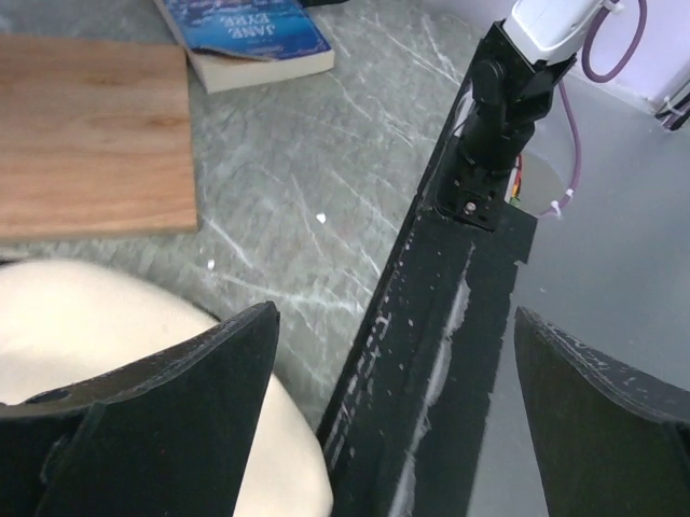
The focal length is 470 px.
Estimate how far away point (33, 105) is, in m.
0.393
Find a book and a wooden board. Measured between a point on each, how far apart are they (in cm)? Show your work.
Book: pixel (254, 42), depth ≈ 48.6 cm
Wooden board: pixel (77, 150), depth ≈ 38.5 cm
Offset in the image plane ≈ 17.9 cm
Depth offset = 48.6 - 38.5 = 10.1 cm
Distance = √(offset in the image plane² + depth offset²) = √(17.9² + 10.1²) = 20.6 cm
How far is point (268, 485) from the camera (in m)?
0.256
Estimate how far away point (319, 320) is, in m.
0.389
